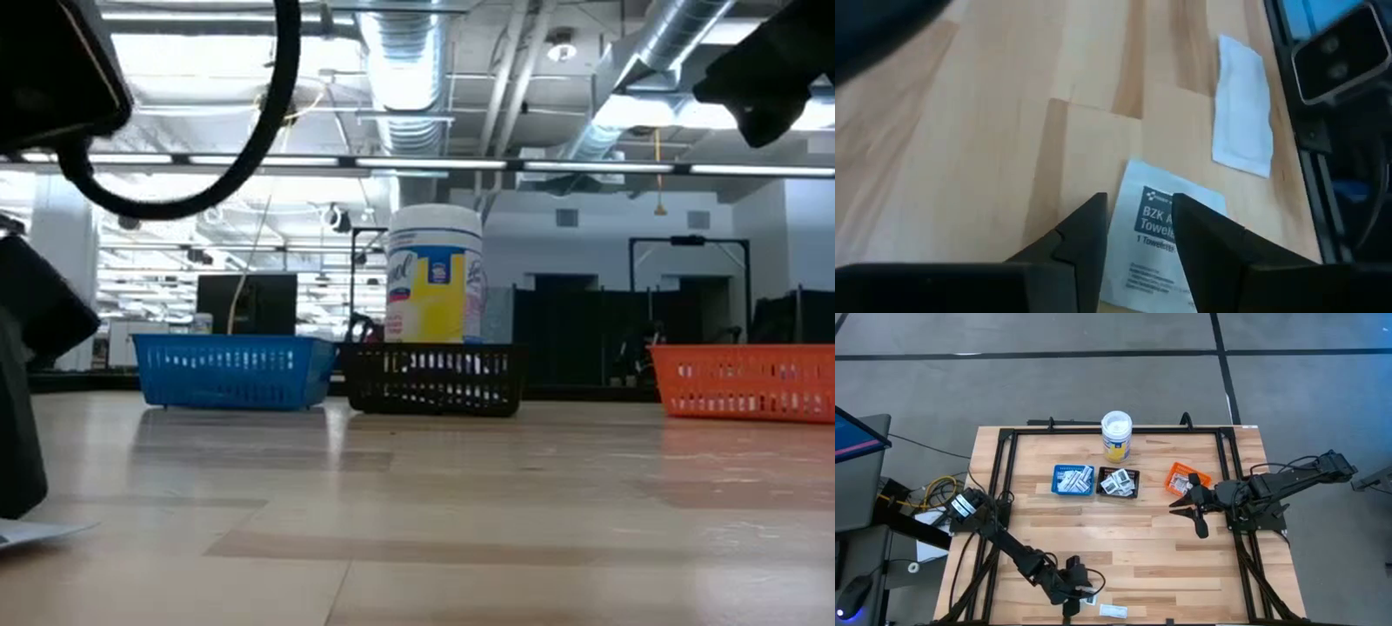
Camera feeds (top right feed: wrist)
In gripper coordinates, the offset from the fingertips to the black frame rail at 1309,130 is 3.7 inches to the right, 0.7 inches up and 1.9 inches forward.
